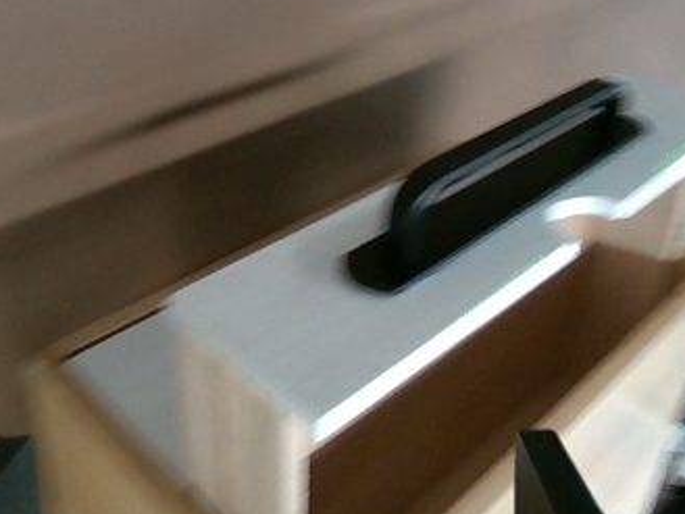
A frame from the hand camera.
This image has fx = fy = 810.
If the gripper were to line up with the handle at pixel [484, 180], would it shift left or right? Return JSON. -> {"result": "right"}
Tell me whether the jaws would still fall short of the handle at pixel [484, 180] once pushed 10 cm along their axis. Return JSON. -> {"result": true}
